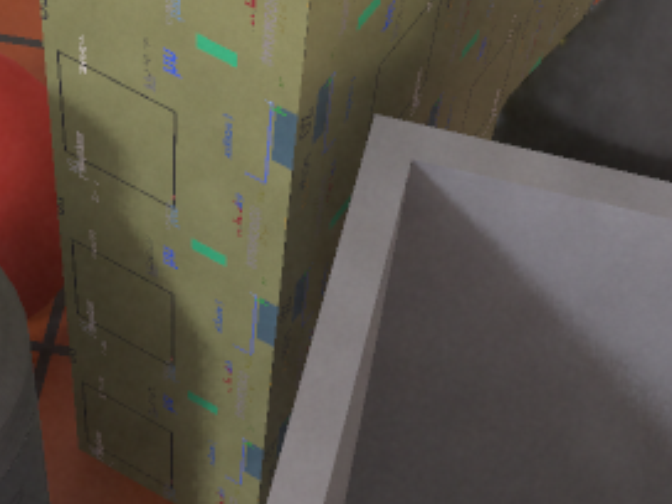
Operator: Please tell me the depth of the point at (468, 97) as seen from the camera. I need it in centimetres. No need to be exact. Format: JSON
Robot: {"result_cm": 40}
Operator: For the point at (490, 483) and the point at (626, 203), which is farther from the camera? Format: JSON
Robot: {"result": "point at (490, 483)"}
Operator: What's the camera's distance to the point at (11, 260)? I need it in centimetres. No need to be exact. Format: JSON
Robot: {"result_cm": 41}
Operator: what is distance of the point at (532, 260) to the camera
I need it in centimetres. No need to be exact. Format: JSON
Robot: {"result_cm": 30}
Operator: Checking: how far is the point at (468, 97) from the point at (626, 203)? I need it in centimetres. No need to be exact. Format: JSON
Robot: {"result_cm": 12}
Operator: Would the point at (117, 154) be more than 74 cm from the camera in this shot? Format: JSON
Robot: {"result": false}
